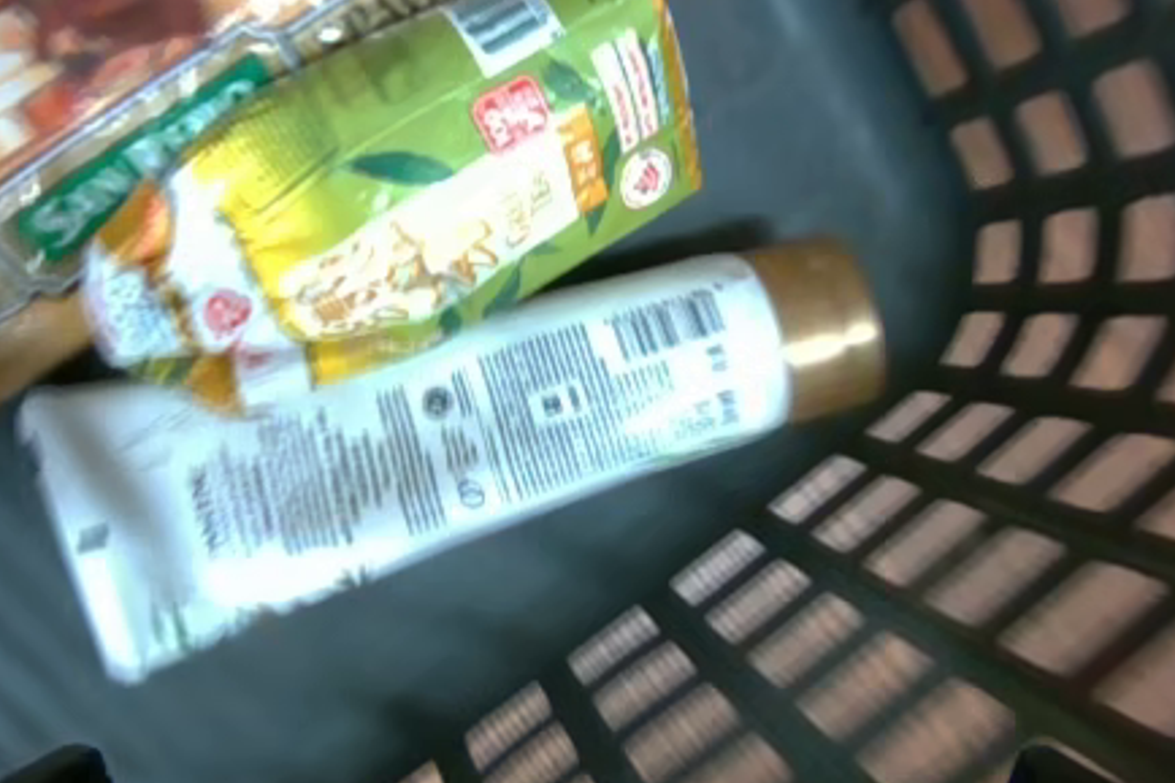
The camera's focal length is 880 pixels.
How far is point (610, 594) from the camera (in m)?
0.255
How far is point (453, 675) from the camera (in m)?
0.255
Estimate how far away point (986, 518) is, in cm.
19.2
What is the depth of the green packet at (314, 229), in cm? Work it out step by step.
Physical size ≈ 13.8 cm
Edges: (92, 329), (680, 66)
Size in the image = √((680 − 92)² + (329 − 66)²) = 644 px
Depth = focal length × physical size ÷ size in the image = 880 × 13.8 ÷ 644 = 18.9 cm
